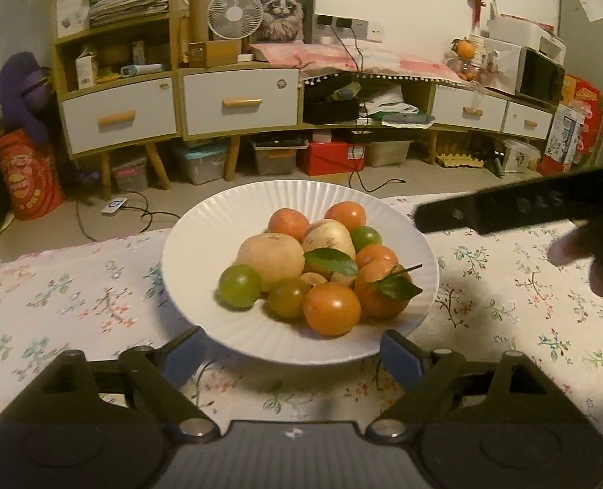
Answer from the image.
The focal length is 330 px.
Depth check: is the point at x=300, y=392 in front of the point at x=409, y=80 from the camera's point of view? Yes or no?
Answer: Yes.
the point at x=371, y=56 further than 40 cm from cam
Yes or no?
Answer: Yes.
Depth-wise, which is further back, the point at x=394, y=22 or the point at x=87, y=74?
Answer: Farther: the point at x=394, y=22
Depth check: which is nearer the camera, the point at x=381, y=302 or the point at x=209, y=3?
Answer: It looks like the point at x=381, y=302 is nearer.
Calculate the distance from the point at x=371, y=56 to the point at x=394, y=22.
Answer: Looks like 36.4 cm.
